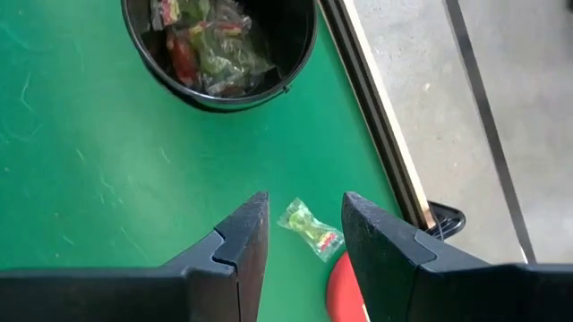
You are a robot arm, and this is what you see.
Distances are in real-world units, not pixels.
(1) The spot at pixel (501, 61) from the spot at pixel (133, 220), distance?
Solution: The distance separating the spot at pixel (501, 61) and the spot at pixel (133, 220) is roughly 1.824 m.
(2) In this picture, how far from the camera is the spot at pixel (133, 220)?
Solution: From the viewpoint of this photo, the spot at pixel (133, 220) is 0.315 m away.
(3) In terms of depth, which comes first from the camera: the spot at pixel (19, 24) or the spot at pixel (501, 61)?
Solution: Of the spot at pixel (19, 24) and the spot at pixel (501, 61), the lower depth value goes to the spot at pixel (19, 24).
